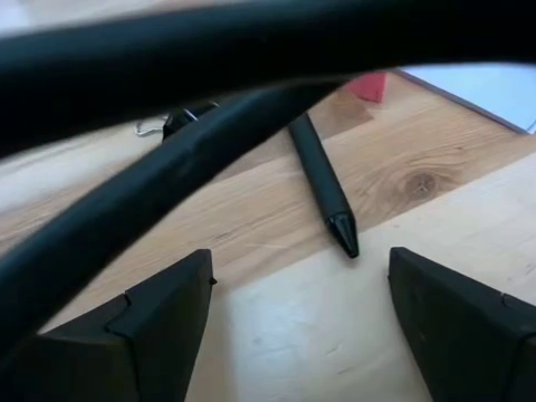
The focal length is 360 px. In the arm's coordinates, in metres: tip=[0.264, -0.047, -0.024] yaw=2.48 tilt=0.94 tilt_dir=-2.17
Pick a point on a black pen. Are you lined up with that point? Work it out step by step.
Black pen: pixel (323, 190)
Spot straight below the gripper: (302, 268)
Error right in the image ≈ 0.007 m
Error up in the image ≈ 0.023 m
Image right, in the arm's axes = (cos(yaw), sin(yaw)) = (cos(2.48), sin(2.48)) = (-0.789, 0.614)
Image up, in the arm's axes = (-sin(yaw), cos(yaw)) = (-0.614, -0.789)
Move = error right × image right + error up × image up = 0.007 × (-0.789, 0.614) + 0.023 × (-0.614, -0.789) = (-0.020, -0.014) m
Target = tip + move = (0.264, -0.047) + (-0.020, -0.014) = (0.244, -0.061) m
Length of the move = √((-0.020)² + (-0.014)²) = 0.024 m
Lined up (within 0.02 m)? 0.024 ≥ 0.02, so no
